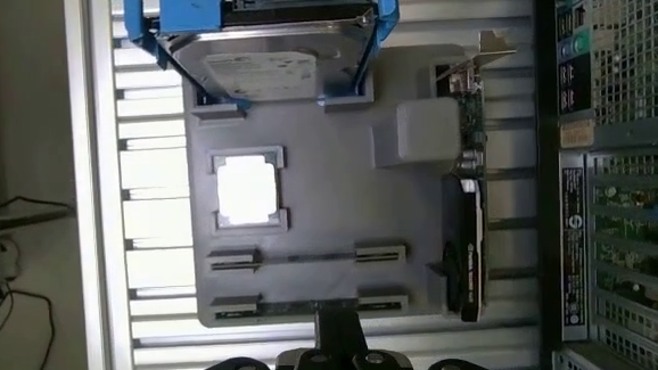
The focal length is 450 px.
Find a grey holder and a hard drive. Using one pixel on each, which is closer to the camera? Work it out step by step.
Grey holder: at (327, 206), depth ≈ 34.3 cm
Hard drive: at (270, 64), depth ≈ 24.0 cm
Compare the depths: 24.0 < 34.3
Closer: hard drive
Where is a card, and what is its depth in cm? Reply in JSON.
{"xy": [467, 249], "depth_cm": 27.3}
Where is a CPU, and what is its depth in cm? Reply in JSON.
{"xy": [247, 190], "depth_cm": 33.1}
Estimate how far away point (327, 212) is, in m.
0.343
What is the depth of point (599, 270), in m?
0.319
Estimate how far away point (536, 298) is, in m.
0.352
